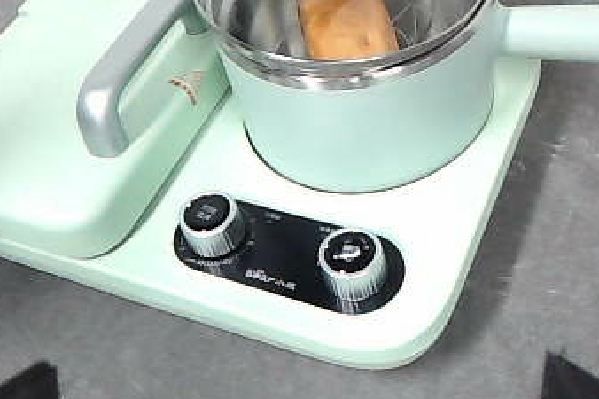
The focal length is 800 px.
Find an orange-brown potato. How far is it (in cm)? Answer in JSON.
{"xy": [346, 23], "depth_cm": 41.4}
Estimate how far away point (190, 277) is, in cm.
43.3
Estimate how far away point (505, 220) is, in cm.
48.4
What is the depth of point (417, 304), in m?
0.40
